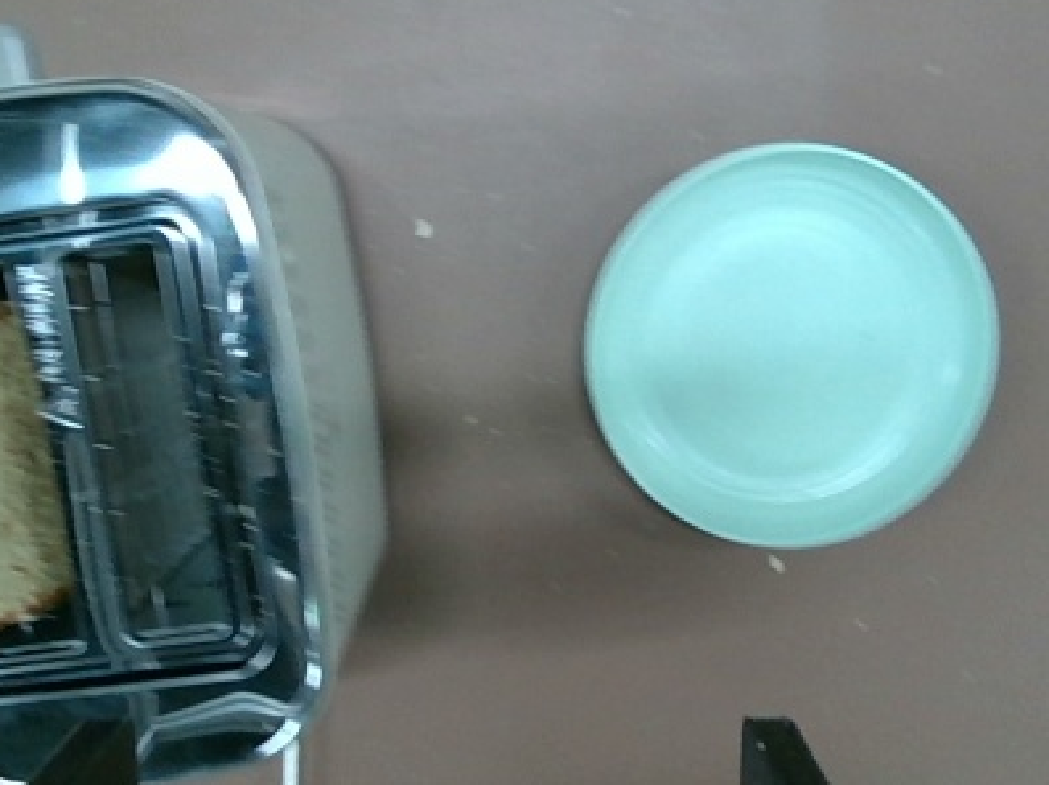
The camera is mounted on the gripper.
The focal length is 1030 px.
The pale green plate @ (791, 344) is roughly 20.3 centimetres across.
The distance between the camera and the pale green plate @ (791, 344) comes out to 51.9 centimetres.
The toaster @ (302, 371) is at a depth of 36.2 centimetres.
